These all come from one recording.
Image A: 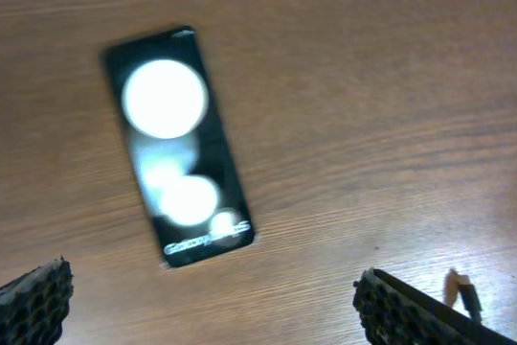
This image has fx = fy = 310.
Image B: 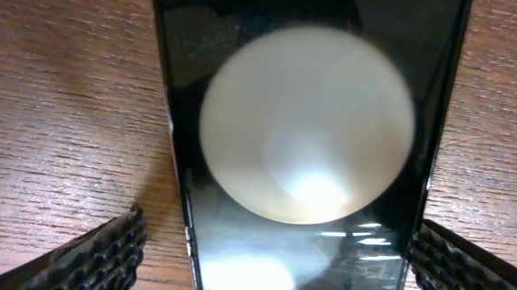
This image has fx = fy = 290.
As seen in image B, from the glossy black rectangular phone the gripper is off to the left.
